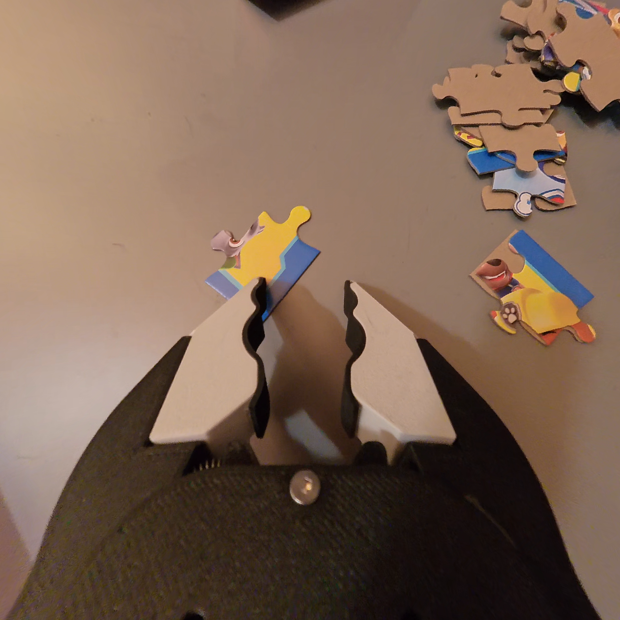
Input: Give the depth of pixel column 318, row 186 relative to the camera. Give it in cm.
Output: about 16.9 centimeters
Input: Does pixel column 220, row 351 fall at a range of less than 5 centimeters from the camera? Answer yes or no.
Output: no
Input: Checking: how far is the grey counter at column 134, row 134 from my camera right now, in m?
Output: about 0.171 meters
